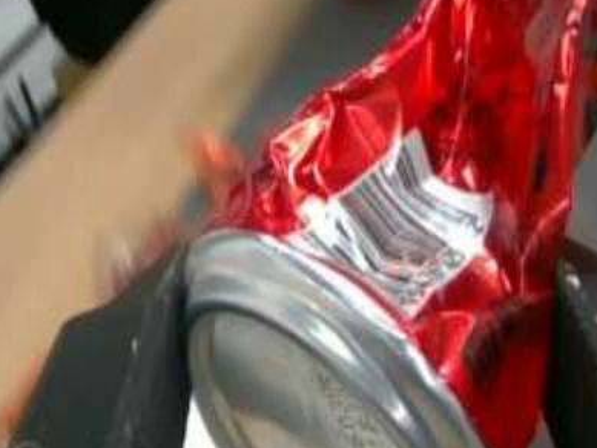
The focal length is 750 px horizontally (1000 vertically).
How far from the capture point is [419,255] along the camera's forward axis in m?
0.10

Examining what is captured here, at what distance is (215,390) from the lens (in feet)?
0.37

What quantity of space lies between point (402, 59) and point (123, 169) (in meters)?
0.43

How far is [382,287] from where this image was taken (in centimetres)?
9.6

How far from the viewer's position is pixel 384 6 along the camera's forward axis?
20.74 inches

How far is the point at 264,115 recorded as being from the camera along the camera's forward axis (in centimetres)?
48.6

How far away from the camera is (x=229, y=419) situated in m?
0.11

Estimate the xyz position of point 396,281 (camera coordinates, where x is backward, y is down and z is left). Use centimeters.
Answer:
(-9.7, 0.6, -1.3)

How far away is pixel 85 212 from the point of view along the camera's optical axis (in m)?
0.51

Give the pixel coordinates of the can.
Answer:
(488, 85)

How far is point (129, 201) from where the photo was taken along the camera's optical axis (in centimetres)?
48.7

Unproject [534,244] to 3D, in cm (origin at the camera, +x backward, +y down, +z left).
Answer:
(-10.3, 0.2, -3.2)
